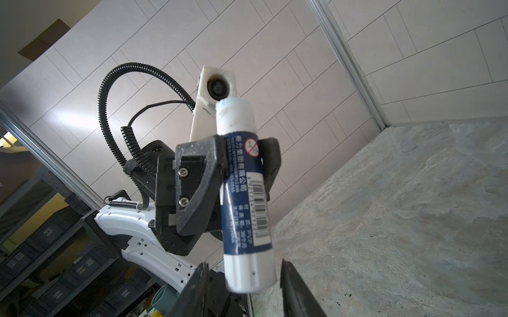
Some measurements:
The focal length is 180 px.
Input: In the real world, how wide is the blue-and-white glue stick? Reply in plain English.
Output: A gripper closing on the blue-and-white glue stick needs an opening of about 2.3 cm.
